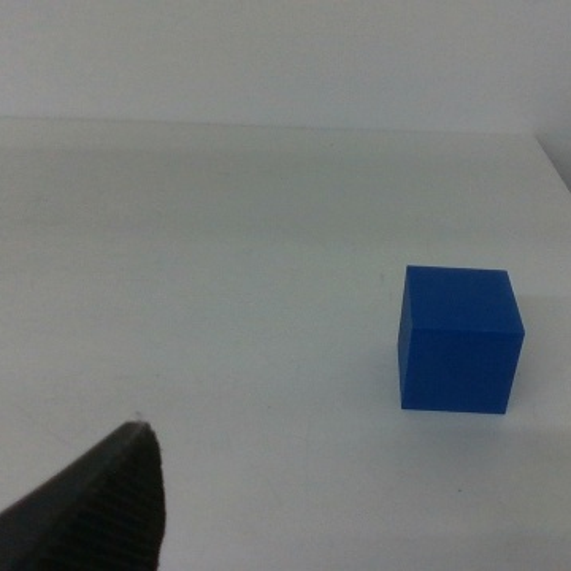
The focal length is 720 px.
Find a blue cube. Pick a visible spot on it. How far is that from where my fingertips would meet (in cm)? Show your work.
Where the fingertips would meet: at (378, 482), depth ≈ 11.9 cm
Blue cube: at (460, 337), depth ≈ 30.6 cm
Ahead = object depth - fingertip depth = 30.6 - 11.9 = 18.7 cm
Right of the fingertips ≈ 4.7 cm
Down from the fingertips ≈ -1.2 cm
Distance = sqrt(ahead^2 + right^2 + down^2) = sqrt(18.7^2 + 4.7^2 + (-1.2)^2) = 19.3 cm
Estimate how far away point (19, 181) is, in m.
0.503
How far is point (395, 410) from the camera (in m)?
0.333
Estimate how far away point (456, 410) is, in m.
0.332
